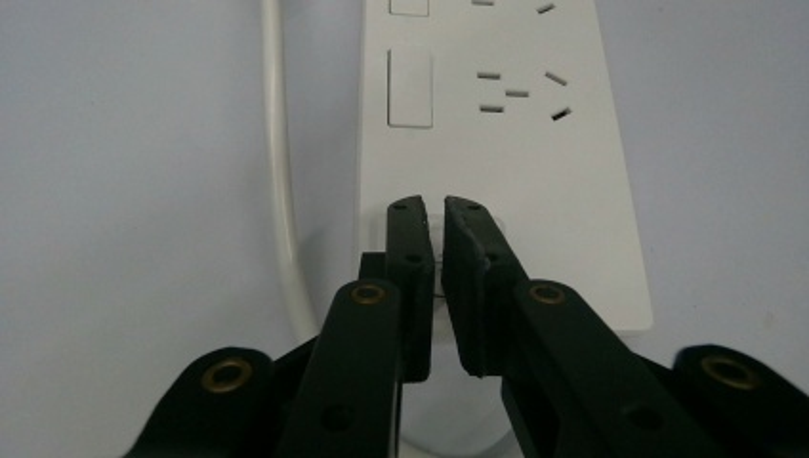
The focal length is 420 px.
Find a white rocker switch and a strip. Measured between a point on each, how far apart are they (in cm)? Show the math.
White rocker switch: pixel (411, 88), depth ≈ 13.0 cm
Strip: pixel (497, 151), depth ≈ 12.3 cm
Offset across the image ≈ 3.3 cm
Depth offset = 13.0 − 12.3 = 0.7 cm
Straight-line distance = √(offset across the image² + depth offset²) = √(3.3² + 0.7²) = 3.4 cm
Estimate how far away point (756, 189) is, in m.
0.161
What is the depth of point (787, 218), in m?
0.158
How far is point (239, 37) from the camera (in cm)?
15.9
